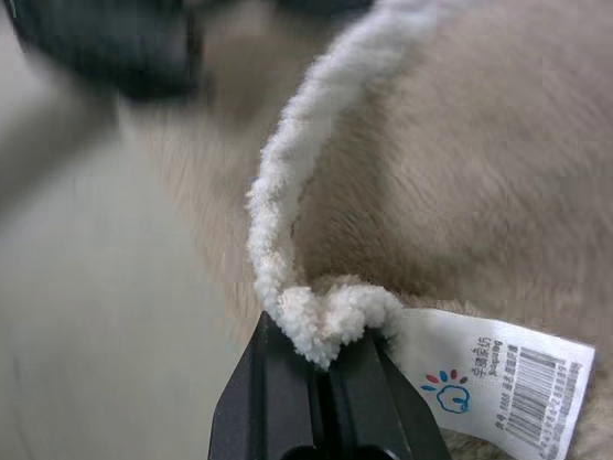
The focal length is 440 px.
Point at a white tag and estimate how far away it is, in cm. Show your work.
Pixel: (497, 386)
Endpoints: (469, 434), (501, 321)
Apparent span = √((501 - 469)² + (434 - 321)²) = 117 px
Physical span ≈ 2.4 cm
Distance = focal length × physical span / apparent span = 440 × 2.4 / 117 = 9.0 cm
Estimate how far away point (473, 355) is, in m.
0.09
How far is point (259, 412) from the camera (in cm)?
6.4
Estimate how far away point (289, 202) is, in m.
0.08
